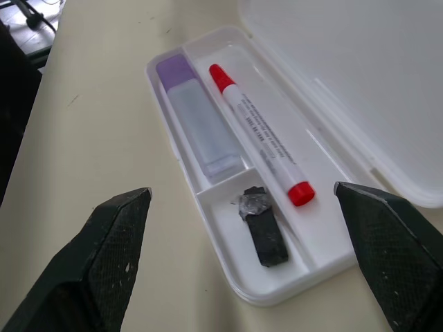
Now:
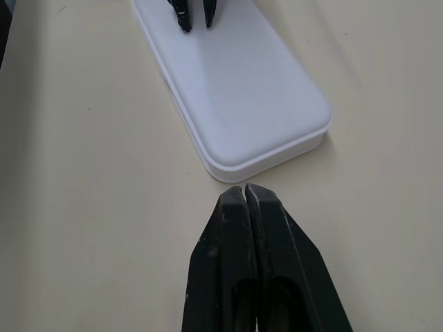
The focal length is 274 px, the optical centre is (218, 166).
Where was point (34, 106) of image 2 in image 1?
[45, 207]
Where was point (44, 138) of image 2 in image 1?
[52, 246]
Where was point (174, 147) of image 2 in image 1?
[193, 254]
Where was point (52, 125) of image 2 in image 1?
[61, 229]
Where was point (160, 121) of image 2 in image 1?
[176, 218]
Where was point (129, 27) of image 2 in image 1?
[143, 107]
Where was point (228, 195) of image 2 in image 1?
on the gripper
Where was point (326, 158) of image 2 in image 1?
hidden
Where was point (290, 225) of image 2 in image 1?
on the gripper
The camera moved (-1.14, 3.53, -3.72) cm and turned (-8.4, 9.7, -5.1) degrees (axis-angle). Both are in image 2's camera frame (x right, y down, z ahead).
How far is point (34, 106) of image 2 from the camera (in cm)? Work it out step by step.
Same point in image 1: (45, 207)
Lens distortion: small
With the camera's turn undone = (45, 207) rotated by (8.4, -9.7, 5.1) degrees = (-28, 150)
Parallax in x = -28 − 34 = -62 px
Pixels from centre = -28 − 218 = -246 px
Depth = (focal length × move right − pixels from centre × move ahead) / parallax = (274 × (-1.14) − (-246) × (-3.72)) / (-62) = (-312.36 − 915.12) / (-62) = -1227.48 / (-62) = 19.8 cm
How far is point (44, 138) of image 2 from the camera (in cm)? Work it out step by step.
Same point in image 1: (52, 246)
Lens distortion: small
With the camera's turn undone = (52, 246) rotated by (8.4, -9.7, 5.1) degrees = (-19, 193)
Parallax in x = -19 − 44 = -63 px
Pixels from centre = -19 − 218 = -237 px
Depth = (focal length × move right − pixels from centre × move ahead) / parallax = (274 × (-1.14) − (-237) × (-3.72)) / (-63) = (-312.36 − 881.64) / (-63) = -1194 / (-63) = 19.0 cm
